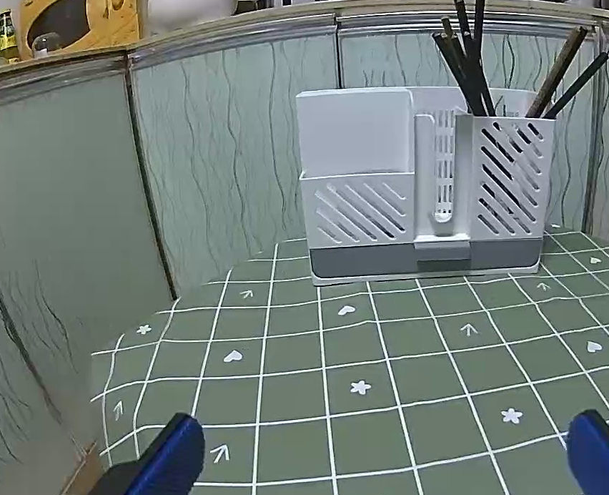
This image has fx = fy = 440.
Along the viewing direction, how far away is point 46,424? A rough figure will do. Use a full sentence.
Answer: Relative to the camera, point 46,424 sits at a depth of 62 cm.
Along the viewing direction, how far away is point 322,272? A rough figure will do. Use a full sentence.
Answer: Relative to the camera, point 322,272 sits at a depth of 43 cm.
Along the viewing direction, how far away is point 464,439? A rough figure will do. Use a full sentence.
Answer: Relative to the camera, point 464,439 sits at a depth of 24 cm.
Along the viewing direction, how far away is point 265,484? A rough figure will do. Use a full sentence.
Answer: Relative to the camera, point 265,484 sits at a depth of 23 cm.
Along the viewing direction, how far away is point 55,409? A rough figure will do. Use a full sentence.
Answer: Relative to the camera, point 55,409 sits at a depth of 65 cm.
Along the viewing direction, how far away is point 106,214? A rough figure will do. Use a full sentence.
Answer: Relative to the camera, point 106,214 sits at a depth of 82 cm.
